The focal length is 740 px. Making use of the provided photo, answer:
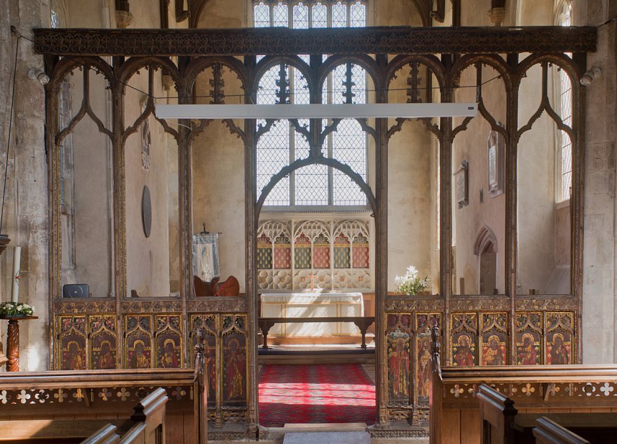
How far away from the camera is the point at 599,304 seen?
6.90 metres

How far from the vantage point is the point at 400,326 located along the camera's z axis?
7.12 m

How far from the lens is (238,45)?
23.2 ft

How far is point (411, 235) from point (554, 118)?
8698mm

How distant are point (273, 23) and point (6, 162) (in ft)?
31.3

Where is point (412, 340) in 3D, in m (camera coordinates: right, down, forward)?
(1.00, 1.14, 7.10)

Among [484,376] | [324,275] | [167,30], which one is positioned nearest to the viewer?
[484,376]

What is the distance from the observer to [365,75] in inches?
617

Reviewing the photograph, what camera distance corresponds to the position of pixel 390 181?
51.1ft

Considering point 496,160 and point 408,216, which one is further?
point 408,216

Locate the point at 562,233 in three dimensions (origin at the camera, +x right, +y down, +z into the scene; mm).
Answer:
(3063, 134, 8871)

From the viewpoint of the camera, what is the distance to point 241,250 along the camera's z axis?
1556cm

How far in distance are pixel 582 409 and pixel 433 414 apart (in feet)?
3.17

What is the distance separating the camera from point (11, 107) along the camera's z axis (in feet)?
22.4

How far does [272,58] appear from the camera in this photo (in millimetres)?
7134

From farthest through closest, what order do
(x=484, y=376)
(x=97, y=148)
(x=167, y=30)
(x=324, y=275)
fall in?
(x=324, y=275), (x=97, y=148), (x=167, y=30), (x=484, y=376)

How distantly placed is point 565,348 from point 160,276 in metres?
6.98

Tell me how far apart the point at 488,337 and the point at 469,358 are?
27 centimetres

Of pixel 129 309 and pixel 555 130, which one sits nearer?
pixel 129 309

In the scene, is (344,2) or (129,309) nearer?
(129,309)

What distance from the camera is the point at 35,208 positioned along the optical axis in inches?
271

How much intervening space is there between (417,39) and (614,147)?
2106 millimetres

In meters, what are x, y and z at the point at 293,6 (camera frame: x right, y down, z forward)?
(-0.31, -4.52, 15.39)
